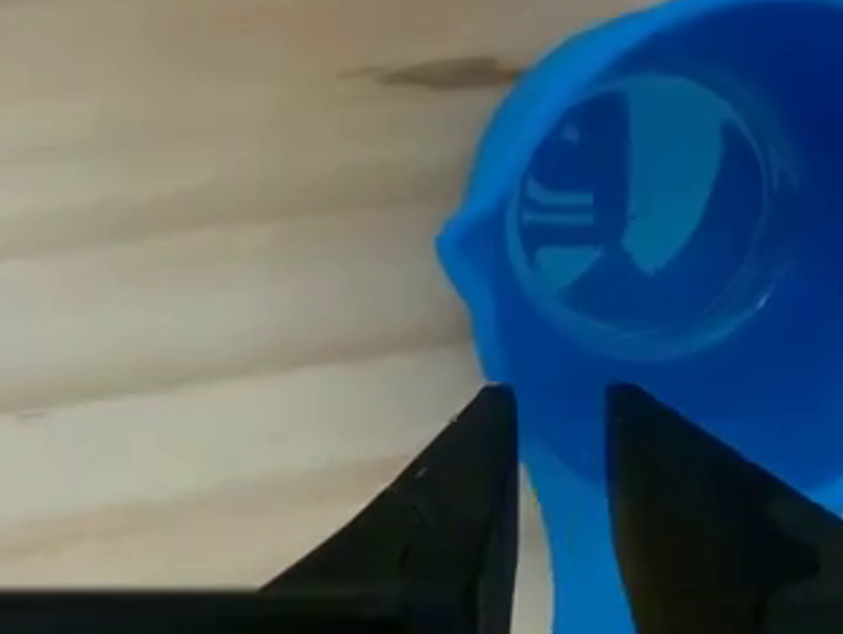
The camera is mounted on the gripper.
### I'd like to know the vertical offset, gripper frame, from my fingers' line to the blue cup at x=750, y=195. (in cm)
1.3 cm up

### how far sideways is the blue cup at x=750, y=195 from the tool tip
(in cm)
4.3 cm to the right

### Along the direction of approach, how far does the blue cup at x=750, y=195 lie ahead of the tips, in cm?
6.3 cm

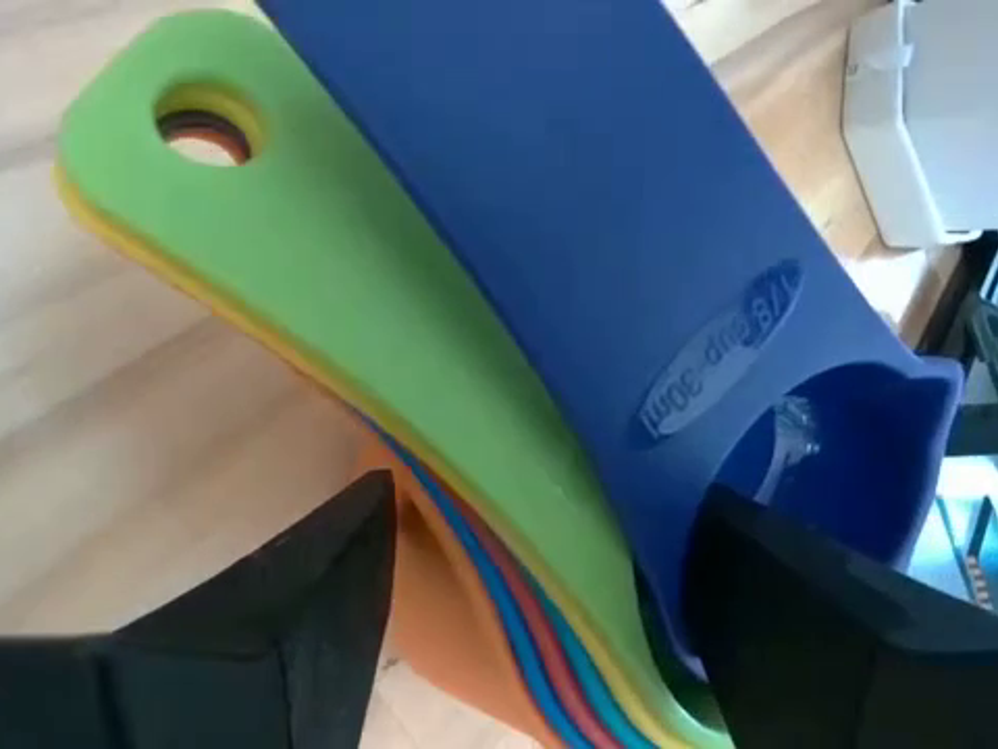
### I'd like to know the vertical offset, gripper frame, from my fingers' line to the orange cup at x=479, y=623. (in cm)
1.3 cm down

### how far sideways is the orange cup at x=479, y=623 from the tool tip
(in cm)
0.9 cm to the left

